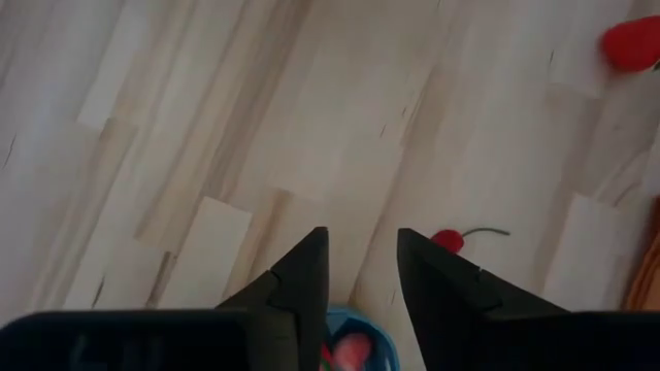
What three-part shift, in the hand's frame, reaches the red toy fruit near (631, 40) in mm?
217 millimetres right, 75 millimetres up, 180 millimetres forward
